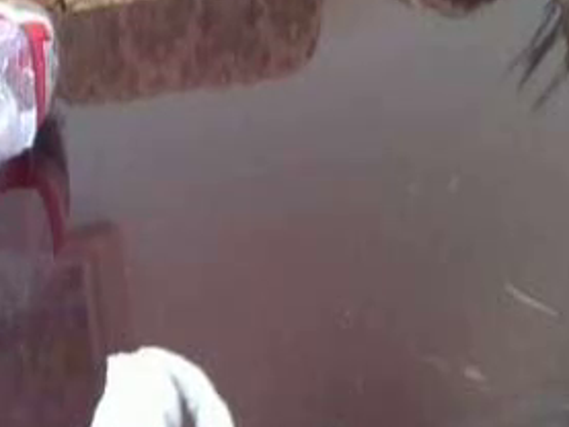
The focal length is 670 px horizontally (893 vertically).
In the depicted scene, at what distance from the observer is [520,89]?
0.51 m

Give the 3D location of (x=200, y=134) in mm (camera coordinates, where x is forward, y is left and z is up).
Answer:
(451, 59, 40)

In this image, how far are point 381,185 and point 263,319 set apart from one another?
12.7cm

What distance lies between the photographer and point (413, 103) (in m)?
0.49

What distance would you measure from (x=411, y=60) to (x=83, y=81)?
269 mm

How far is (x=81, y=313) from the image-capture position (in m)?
0.29

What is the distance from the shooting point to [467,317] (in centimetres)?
29.5

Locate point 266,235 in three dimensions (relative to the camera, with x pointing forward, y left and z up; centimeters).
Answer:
(34.6, 1.1, -0.8)

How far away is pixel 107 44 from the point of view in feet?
2.06

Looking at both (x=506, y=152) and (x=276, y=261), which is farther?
(x=506, y=152)

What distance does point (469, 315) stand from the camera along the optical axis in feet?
0.97

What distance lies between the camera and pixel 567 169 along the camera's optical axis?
406 mm

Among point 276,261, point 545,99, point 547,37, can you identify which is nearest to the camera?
point 276,261

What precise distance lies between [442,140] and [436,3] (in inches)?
11.93

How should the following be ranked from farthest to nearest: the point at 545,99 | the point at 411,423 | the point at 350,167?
the point at 545,99 → the point at 350,167 → the point at 411,423

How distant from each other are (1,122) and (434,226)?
9.82 inches

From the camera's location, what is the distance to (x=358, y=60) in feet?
1.89

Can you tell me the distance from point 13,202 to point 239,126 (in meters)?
0.16

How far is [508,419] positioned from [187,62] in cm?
39.7

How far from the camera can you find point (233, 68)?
0.56 meters

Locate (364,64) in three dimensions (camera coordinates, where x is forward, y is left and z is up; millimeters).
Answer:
(562, -60, 89)

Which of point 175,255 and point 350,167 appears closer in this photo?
point 175,255
